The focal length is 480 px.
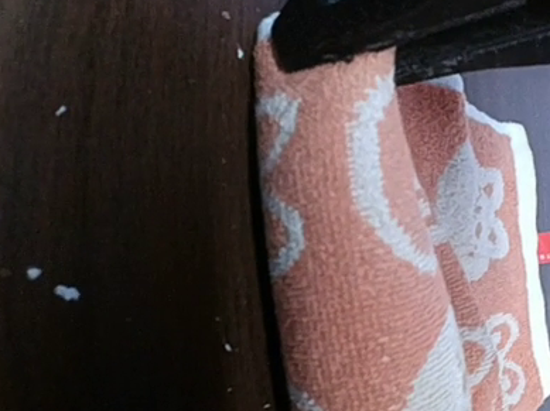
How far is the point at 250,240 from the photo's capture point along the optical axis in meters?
0.108

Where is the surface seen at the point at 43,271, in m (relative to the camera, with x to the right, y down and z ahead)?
(-0.040, 0.011, 0.076)

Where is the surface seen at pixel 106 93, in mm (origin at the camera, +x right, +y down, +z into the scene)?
(-32, -21, 86)

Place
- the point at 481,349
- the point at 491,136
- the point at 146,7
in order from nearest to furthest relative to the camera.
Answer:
1. the point at 146,7
2. the point at 481,349
3. the point at 491,136

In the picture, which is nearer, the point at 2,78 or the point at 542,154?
the point at 2,78

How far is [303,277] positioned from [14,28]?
70mm

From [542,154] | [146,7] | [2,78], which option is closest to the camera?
[2,78]

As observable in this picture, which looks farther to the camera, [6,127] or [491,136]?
[491,136]

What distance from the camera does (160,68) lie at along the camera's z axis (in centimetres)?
9.5

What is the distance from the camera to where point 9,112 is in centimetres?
7.3

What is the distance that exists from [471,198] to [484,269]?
0.026 metres

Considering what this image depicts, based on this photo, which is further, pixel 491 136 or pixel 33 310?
pixel 491 136

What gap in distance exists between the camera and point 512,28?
7.8 cm

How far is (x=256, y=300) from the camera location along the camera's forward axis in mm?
108

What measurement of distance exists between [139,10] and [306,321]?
7.0cm

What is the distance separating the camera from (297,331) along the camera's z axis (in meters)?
0.089

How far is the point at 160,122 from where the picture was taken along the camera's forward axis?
0.094 metres

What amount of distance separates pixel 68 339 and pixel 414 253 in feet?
0.215

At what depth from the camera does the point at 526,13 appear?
7.6 centimetres

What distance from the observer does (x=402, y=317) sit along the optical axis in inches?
3.28

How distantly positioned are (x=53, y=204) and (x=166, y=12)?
0.047m

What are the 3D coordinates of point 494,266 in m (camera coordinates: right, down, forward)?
(0.079, 0.022, 0.160)
